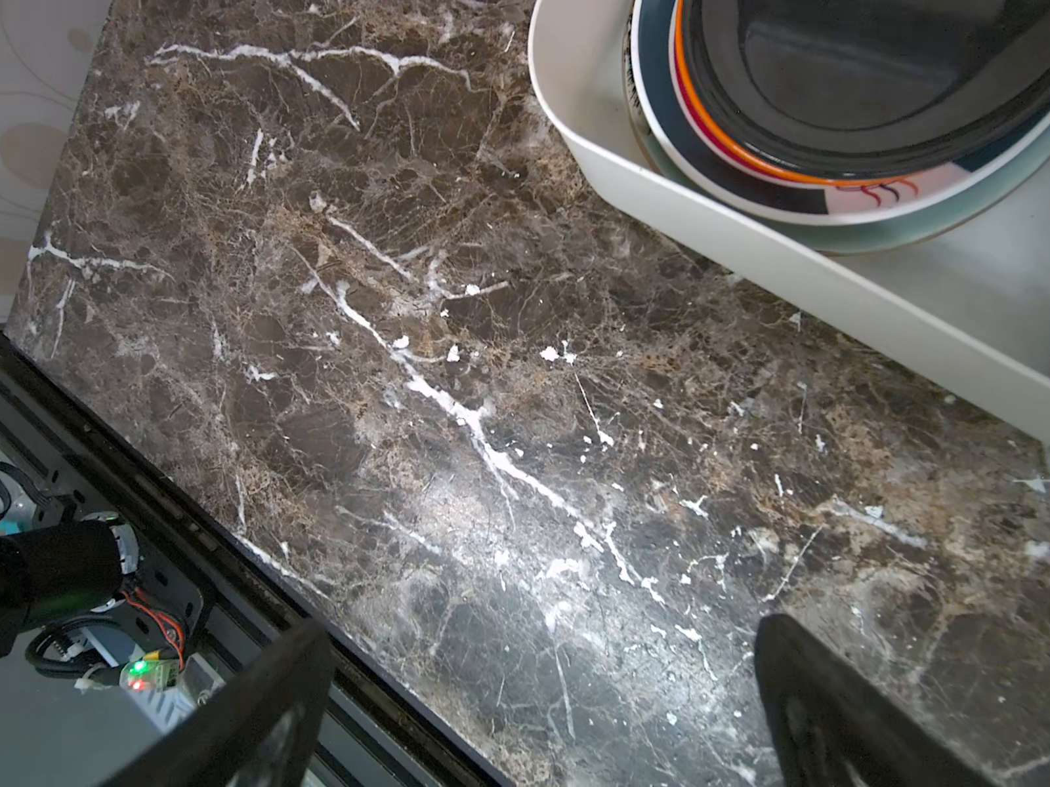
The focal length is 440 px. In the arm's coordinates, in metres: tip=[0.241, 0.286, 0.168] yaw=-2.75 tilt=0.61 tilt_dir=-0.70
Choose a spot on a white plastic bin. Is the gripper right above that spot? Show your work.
White plastic bin: pixel (966, 304)
Spot straight below the gripper: (629, 506)
Offset right in the picture ≈ 0.154 m
Offset up in the picture ≈ 0.092 m
Picture right, in the arm's axes = (cos(yaw), sin(yaw)) = (cos(-2.75), sin(-2.75)) = (-0.924, -0.382)
Picture up, in the arm's axes = (-sin(yaw), cos(yaw)) = (0.382, -0.924)
Move = offset right × picture right + offset up × picture up = 0.154 × (-0.924, -0.382) + 0.092 × (0.382, -0.924) = (-0.107, -0.144) m
New position = tip + move = (0.241, 0.286) + (-0.107, -0.144) = (0.134, 0.142) m
Distance to move = √((-0.107)² + (-0.144)²) = 0.179 m
Lined up (within 0.02 m)? 0.179 ≥ 0.02, so no
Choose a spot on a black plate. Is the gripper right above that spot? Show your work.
Black plate: pixel (853, 88)
Spot straight below the gripper: (629, 506)
Offset right in the picture ≈ 0.101 m
Offset up in the picture ≈ 0.175 m
Picture right, in the arm's axes = (cos(yaw), sin(yaw)) = (cos(-2.75), sin(-2.75)) = (-0.924, -0.382)
Picture up, in the arm's axes = (-sin(yaw), cos(yaw)) = (0.382, -0.924)
Move = offset right × picture right + offset up × picture up = 0.101 × (-0.924, -0.382) + 0.175 × (0.382, -0.924) = (-0.026, -0.200) m
New position = tip + move = (0.241, 0.286) + (-0.026, -0.200) = (0.215, 0.086) m
Distance to move = √((-0.026)² + (-0.200)²) = 0.202 m
Lined up (within 0.02 m)? 0.202 ≥ 0.02, so no
